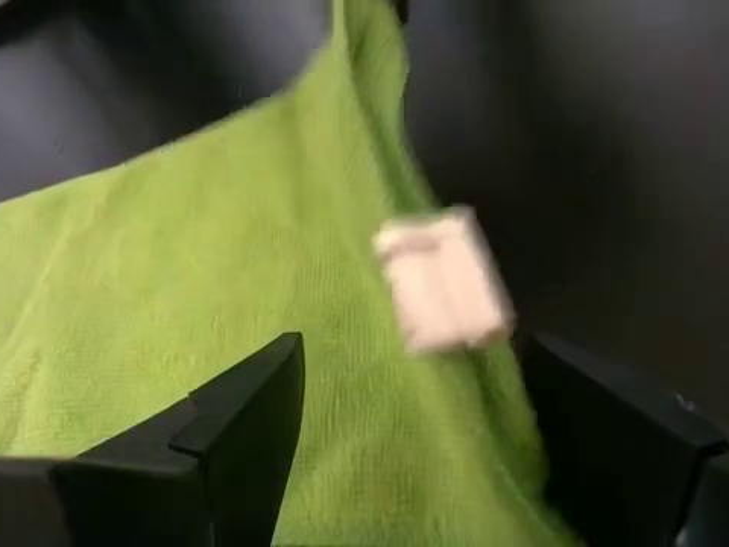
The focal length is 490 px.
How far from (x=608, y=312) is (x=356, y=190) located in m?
0.078

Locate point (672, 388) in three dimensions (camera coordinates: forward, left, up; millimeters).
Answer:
(107, -68, -25)

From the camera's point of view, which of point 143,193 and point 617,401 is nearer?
point 617,401

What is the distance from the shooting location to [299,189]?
169 millimetres

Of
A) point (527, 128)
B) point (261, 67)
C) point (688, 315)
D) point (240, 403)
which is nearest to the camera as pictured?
point (240, 403)

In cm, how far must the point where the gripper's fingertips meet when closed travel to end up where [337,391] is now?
2.6

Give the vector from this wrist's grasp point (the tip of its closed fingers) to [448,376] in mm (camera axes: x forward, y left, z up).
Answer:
(2, -7, -3)

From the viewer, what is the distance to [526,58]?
18.3 cm

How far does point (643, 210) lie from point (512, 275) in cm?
3.9

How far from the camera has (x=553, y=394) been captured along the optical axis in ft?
0.308

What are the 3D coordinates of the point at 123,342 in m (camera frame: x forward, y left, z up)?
(0.170, 0.083, -0.024)

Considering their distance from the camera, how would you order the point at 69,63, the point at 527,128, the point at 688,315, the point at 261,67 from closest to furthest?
the point at 688,315
the point at 527,128
the point at 261,67
the point at 69,63

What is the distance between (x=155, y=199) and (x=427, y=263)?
15.6 centimetres

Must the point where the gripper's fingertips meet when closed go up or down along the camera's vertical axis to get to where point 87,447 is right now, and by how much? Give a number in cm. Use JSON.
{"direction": "down", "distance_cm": 3.3}

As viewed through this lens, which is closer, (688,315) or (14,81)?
(688,315)

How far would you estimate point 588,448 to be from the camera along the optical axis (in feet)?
0.269

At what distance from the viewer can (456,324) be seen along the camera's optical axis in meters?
0.084

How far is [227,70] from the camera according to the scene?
10.18 inches

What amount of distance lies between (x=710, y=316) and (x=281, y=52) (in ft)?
0.723

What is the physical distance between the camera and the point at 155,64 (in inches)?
11.50

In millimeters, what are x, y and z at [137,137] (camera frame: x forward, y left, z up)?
(254, 117, 70)

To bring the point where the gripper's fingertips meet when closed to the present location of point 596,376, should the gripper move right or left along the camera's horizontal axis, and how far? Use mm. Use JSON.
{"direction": "right", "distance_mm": 27}

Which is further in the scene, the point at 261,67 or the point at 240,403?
the point at 261,67

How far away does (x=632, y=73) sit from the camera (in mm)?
160

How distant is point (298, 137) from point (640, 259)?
4.75 inches

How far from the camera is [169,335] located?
16.4cm

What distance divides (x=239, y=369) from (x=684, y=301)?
103mm
